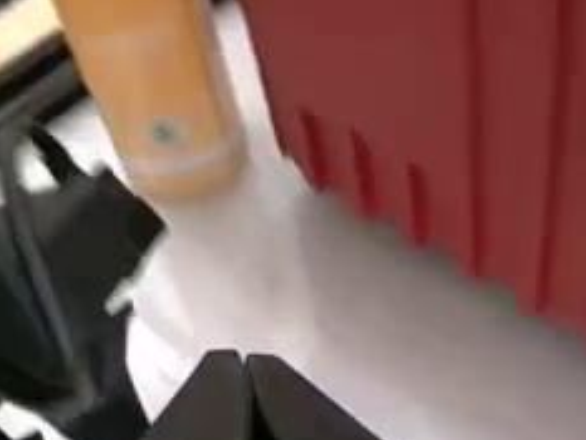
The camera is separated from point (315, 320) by 40.4 centimeters.
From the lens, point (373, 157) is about 38.0 centimeters away.
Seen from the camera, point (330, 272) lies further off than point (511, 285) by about 5.6 centimeters.
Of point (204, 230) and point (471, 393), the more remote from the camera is point (204, 230).
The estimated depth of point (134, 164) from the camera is 45.6 centimeters.
